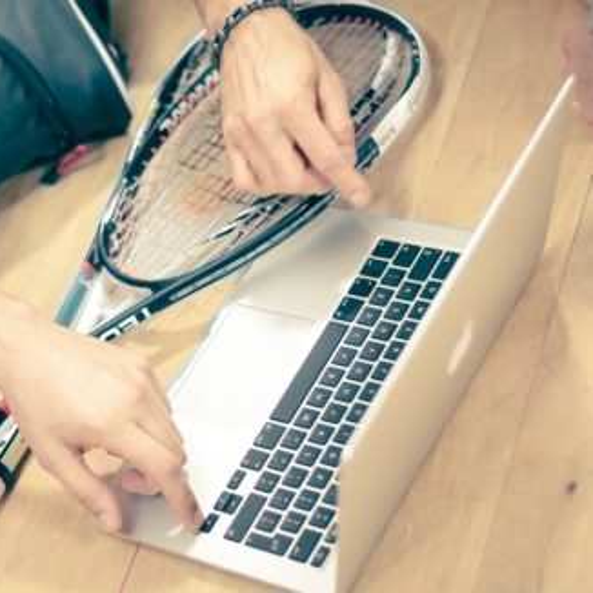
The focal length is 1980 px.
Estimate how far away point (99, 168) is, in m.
1.728
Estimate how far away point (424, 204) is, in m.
1.568
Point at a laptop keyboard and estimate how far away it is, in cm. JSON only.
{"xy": [330, 408], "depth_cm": 142.5}
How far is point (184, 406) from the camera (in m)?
1.473
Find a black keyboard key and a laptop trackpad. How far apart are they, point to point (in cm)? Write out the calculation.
Black keyboard key: at (308, 371), depth: about 145.2 cm
Laptop trackpad: at (242, 366), depth: about 148.6 cm
Difference across the image: about 4.7 cm
Depth difference = 148.6 - 145.2 = 3.4 cm
Straight-line distance = sqrt(difference across the image^2 + depth difference^2) = sqrt(4.7^2 + 3.4^2) = 5.8 cm
